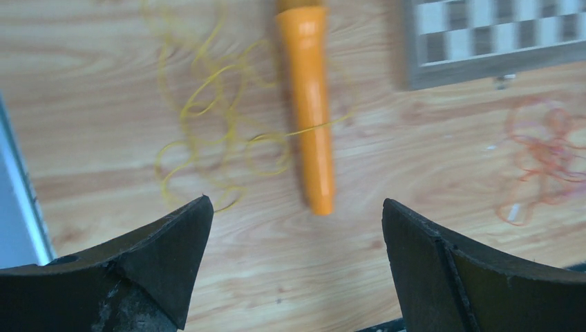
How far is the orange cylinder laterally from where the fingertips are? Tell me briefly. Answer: 0.4 cm right to line up with the orange cylinder.
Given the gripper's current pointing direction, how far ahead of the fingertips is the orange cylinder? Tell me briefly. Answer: About 19.2 cm, forward only.
